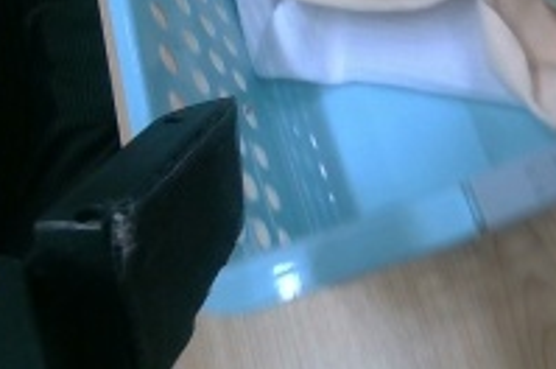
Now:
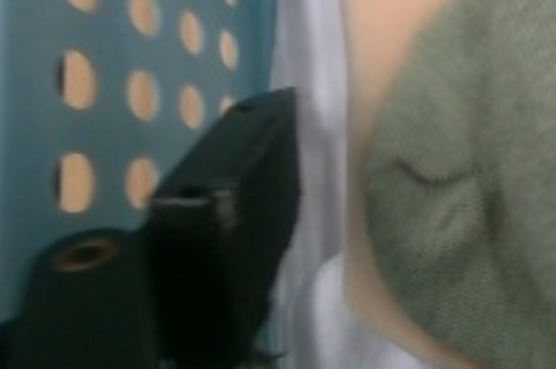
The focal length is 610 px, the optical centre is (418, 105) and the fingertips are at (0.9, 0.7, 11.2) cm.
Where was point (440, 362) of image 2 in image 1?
[345, 1]
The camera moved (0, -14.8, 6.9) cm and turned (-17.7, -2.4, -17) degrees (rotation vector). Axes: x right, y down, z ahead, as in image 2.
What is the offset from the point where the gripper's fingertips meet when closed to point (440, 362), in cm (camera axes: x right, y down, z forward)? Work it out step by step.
Match in image 1: (345, 1)
Lens distortion: small
Corrected for the turn = (345, 1) rotated by (17.7, 2.4, 17) degrees = (431, -223)
Shift in y = -223 − 362 = -585 px
Pixels from centre = -223 − 105 = -328 px
Depth = (focal length × move down − pixels from centre × move ahead) ÷ shift = (610 × (-14.8) − (-328) × 6.9) ÷ (-585) = (-9028 − (-2263.2)) ÷ (-585) = -6764.8 ÷ (-585) = 11.6 cm
Right of the camera = (x − centre x) × depth ÷ focal length = (440 − 418) × 11.6 ÷ 610 = 0.4 cm
Down from the camera = (y − centre y) × depth ÷ focal length = (362 − 105) × 11.6 ÷ 610 = 4.9 cm
From the fingertips = (right, down, depth) − fingertips = (0.4, 4.9, 11.6) − (0.9, 0.7, 11.2) = (-0.5, 4.2, 0.4) cm
Between the fingers? no
